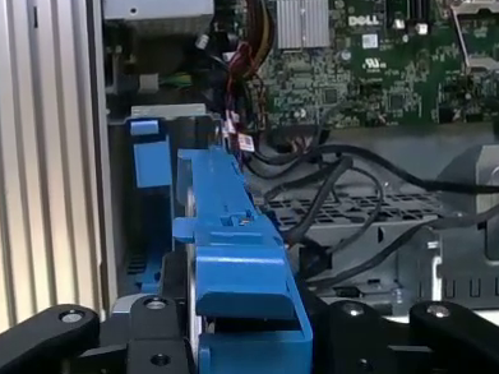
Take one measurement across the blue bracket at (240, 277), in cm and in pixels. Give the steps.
Physical size: about 2.1 cm
Endpoints: (195, 285), (289, 269)
Size in the image = sqrt((289 - 195)^2 + (285 - 269)^2) = 95 px
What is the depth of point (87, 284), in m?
0.489
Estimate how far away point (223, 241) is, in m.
0.125
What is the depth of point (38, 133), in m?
0.480
